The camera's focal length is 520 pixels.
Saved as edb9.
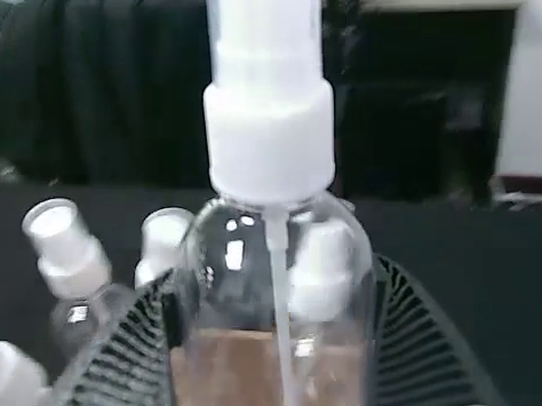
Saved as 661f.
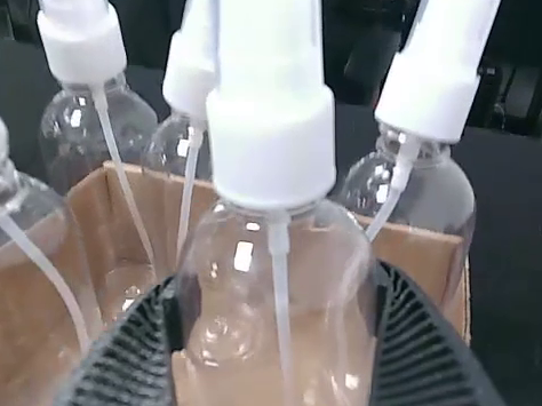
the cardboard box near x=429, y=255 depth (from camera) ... 16 centimeters
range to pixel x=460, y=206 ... 15 centimeters
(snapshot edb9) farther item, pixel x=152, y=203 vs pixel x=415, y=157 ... Pixel x=415, y=157
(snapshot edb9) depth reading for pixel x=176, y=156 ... 64 centimeters
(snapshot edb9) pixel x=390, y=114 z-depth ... 168 centimeters
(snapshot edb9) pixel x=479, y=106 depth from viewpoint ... 175 centimeters
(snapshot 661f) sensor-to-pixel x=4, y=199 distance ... 12 centimeters
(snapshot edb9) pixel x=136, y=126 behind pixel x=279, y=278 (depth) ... 50 centimeters
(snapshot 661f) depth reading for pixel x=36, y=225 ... 13 centimeters
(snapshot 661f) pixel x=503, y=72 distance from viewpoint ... 167 centimeters
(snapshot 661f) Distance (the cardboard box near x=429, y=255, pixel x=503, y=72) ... 174 centimeters
